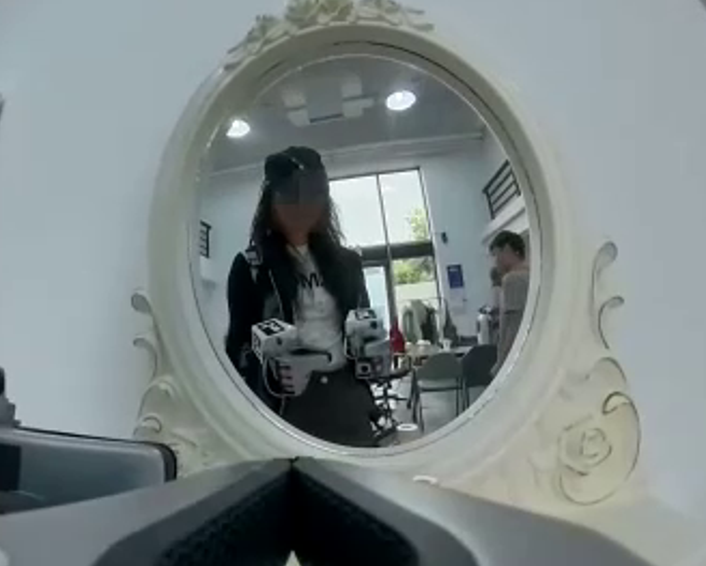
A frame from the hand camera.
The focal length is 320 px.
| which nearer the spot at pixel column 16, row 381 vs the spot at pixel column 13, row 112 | The spot at pixel column 16, row 381. |
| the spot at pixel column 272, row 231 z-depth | 43.2 centimetres. |
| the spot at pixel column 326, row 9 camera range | 39.3 centimetres. |
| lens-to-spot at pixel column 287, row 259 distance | 42.9 centimetres. |
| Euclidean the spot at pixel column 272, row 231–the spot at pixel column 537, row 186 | 33.9 centimetres. |
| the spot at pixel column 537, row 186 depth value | 36.9 centimetres. |
